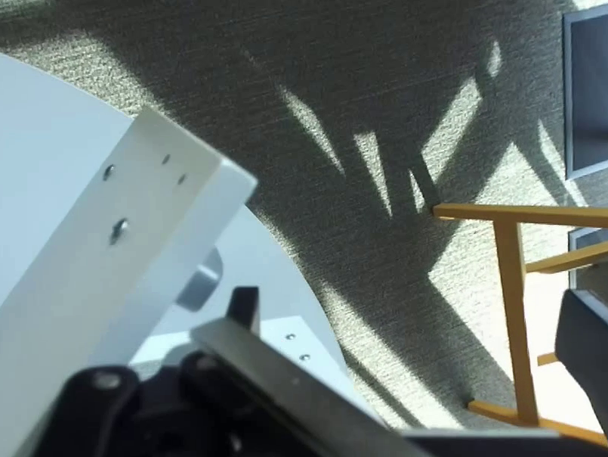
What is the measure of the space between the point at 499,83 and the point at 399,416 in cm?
95.7

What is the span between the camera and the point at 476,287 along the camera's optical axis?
156.3 cm

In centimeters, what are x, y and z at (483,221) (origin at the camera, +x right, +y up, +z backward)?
(44.1, 1.8, -135.8)

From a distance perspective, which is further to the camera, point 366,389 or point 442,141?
point 366,389

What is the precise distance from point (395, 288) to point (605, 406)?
134.4 cm

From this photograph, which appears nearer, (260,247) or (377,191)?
(260,247)

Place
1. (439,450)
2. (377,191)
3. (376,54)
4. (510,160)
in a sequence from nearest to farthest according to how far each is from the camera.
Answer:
1. (439,450)
2. (376,54)
3. (377,191)
4. (510,160)

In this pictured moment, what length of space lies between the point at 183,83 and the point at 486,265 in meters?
0.954

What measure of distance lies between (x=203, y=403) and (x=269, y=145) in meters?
1.161

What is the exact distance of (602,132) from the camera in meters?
1.553

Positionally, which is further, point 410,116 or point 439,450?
point 410,116

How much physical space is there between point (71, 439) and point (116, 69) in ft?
3.668

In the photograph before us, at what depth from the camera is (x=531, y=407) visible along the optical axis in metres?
1.520

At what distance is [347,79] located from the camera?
1259 mm

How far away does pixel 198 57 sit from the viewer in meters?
1.139

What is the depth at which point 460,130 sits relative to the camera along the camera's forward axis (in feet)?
4.584

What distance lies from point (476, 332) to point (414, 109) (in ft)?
2.277

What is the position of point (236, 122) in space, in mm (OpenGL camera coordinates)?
(-146, 231, -1205)

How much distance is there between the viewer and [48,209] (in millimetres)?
430

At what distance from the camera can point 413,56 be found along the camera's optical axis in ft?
4.250

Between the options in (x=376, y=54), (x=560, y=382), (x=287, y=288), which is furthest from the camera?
(x=560, y=382)

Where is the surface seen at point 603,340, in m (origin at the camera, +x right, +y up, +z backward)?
(0.075, -0.028, -0.139)

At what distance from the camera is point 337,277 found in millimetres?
1400
